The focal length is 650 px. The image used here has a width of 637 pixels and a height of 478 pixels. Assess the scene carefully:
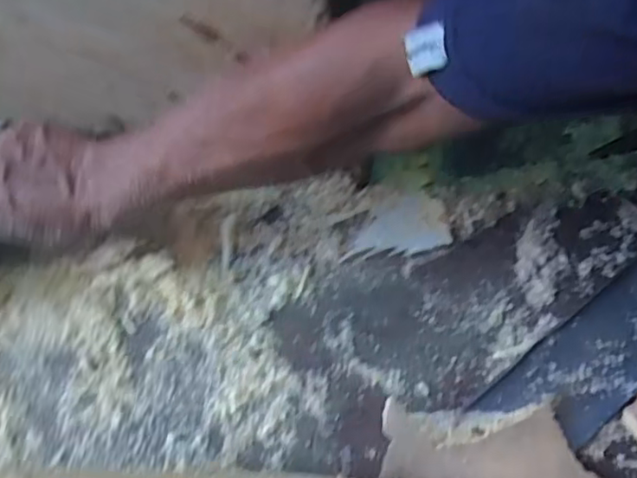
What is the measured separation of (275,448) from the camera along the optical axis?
19.01 inches

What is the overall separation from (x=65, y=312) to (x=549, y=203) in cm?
40.8

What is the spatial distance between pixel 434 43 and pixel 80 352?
38.4 centimetres

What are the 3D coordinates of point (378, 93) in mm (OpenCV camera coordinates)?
(30, -71, 315)

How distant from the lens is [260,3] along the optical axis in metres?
0.354

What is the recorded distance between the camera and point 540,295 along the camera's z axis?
0.509 m

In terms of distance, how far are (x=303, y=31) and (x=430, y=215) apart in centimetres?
22.2

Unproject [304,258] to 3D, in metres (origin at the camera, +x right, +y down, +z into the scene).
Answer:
(-0.011, 0.016, 0.540)

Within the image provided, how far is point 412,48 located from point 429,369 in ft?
0.930

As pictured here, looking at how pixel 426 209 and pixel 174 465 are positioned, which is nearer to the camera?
pixel 174 465

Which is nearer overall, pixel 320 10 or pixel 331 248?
pixel 320 10

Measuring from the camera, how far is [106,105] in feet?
1.628

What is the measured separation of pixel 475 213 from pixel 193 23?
27.8 cm

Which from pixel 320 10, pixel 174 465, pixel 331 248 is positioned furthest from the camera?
pixel 331 248

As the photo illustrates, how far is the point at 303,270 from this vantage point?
1.761 ft

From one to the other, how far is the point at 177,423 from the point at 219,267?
0.412 feet

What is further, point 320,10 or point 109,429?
point 109,429

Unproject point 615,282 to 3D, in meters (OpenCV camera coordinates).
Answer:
(0.235, 0.035, 0.495)

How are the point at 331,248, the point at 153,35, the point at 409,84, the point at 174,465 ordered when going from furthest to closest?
the point at 331,248, the point at 174,465, the point at 153,35, the point at 409,84

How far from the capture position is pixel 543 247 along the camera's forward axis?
1.714ft

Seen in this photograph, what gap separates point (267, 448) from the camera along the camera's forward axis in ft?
1.586

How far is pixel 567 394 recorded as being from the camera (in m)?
0.476

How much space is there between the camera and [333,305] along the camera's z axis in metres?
0.525
